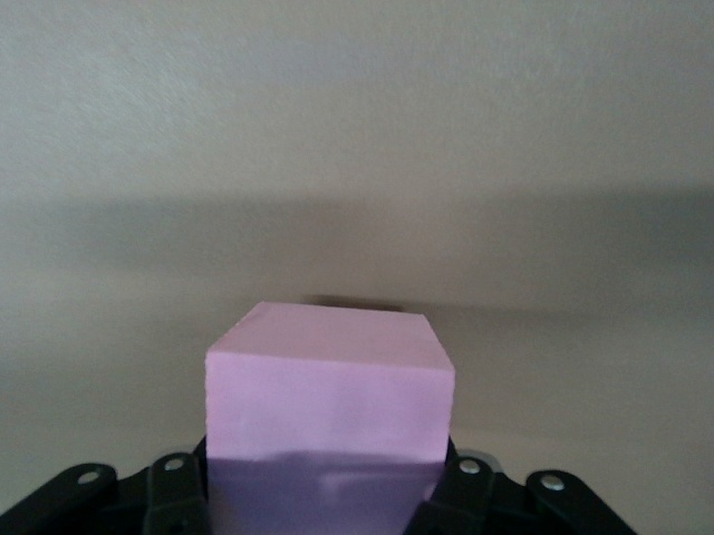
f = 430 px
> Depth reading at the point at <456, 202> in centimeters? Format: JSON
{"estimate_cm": 17.0}
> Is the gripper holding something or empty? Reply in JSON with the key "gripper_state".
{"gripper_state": "holding something"}
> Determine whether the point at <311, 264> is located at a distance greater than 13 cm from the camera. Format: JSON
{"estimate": true}
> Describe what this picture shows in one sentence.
A pink block sits between the black fingers of a gripper, against a plain greyish-beige surface with soft shadows.
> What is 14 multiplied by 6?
14 multiplied by 6 is 84.
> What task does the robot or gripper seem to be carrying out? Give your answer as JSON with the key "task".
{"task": "grasping a block"}
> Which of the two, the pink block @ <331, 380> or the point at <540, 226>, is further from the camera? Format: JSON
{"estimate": "point at <540, 226>"}
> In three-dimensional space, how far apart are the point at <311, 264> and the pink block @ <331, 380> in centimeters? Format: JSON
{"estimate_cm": 8.4}
